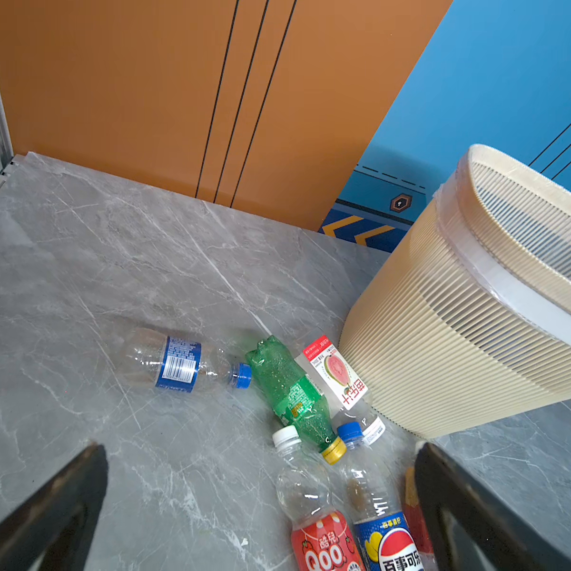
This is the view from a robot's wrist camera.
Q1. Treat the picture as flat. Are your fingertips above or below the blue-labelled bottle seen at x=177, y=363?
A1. below

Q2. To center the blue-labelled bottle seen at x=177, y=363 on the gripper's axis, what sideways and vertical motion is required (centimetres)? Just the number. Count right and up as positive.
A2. -9.3, -15.5

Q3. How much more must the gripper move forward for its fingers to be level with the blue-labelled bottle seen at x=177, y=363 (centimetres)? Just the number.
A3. 22.6

